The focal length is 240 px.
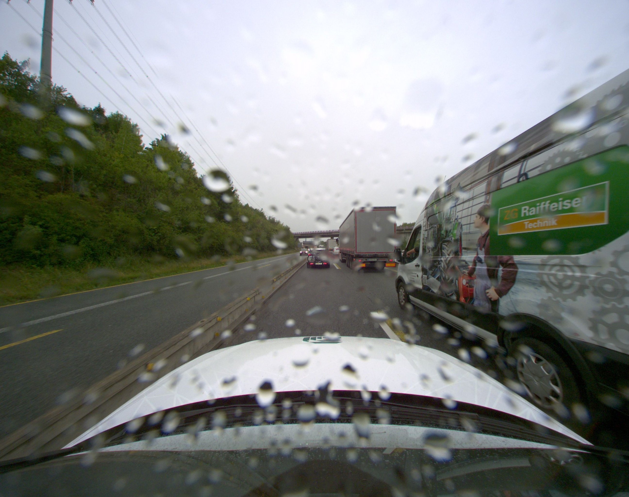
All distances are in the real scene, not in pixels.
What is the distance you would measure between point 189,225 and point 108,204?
6.75 metres

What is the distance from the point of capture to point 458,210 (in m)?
3.35

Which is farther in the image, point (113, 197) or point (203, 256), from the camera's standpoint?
point (203, 256)

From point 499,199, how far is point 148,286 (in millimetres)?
11588

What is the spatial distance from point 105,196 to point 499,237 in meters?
22.4

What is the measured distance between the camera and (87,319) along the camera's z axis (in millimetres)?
5245

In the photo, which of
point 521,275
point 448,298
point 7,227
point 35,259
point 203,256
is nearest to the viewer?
point 521,275

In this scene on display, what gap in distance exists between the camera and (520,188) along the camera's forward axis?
228 centimetres

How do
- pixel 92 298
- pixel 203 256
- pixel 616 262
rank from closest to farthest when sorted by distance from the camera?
pixel 616 262 → pixel 92 298 → pixel 203 256

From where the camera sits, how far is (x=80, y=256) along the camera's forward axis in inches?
481

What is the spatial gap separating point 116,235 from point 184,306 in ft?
39.4

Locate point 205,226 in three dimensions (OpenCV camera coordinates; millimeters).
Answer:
(-12252, -2190, 25358)

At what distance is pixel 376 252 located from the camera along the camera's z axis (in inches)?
552

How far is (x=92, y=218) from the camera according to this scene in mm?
13859

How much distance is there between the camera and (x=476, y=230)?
9.53 ft

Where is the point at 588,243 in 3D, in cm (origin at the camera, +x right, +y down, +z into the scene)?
(191, -3, 167)

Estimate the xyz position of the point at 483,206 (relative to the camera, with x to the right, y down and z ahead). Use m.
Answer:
(1.96, -0.48, 2.80)

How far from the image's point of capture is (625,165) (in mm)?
1504

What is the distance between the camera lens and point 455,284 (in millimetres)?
3366

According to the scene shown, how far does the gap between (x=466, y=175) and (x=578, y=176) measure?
1.56 m

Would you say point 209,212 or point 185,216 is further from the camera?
point 209,212

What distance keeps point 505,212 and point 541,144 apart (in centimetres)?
66

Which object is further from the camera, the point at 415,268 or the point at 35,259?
the point at 35,259
